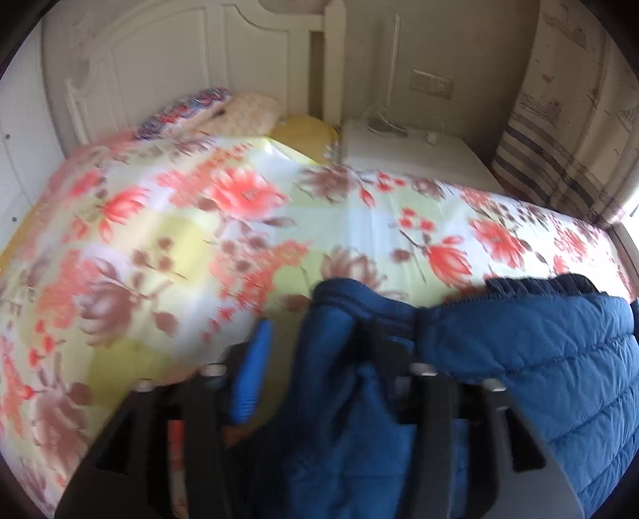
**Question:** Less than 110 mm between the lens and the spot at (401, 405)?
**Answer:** Yes.

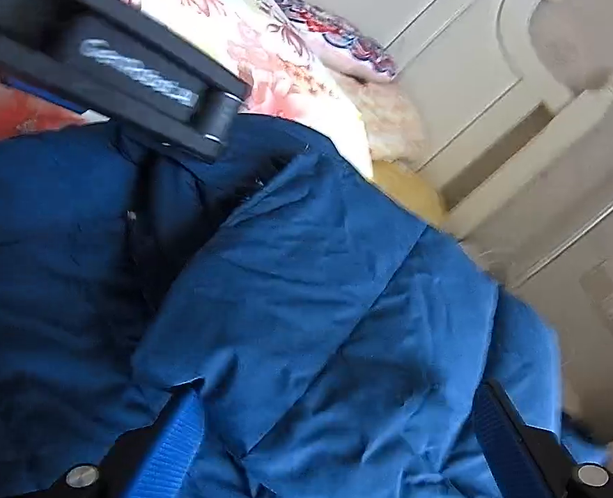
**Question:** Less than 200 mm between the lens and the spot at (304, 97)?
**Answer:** No.

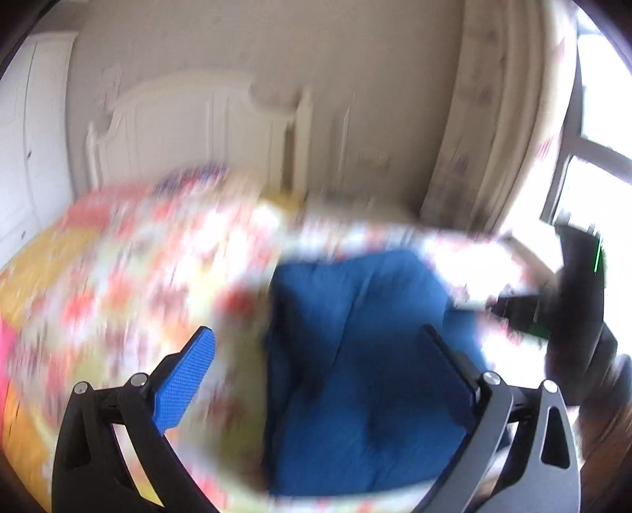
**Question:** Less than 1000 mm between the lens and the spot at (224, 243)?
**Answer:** Yes.

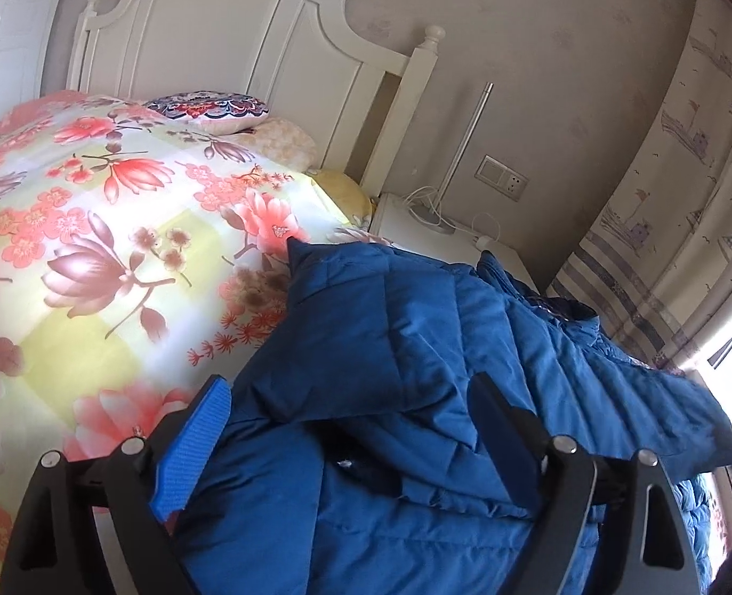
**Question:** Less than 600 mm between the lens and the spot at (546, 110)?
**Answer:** No.

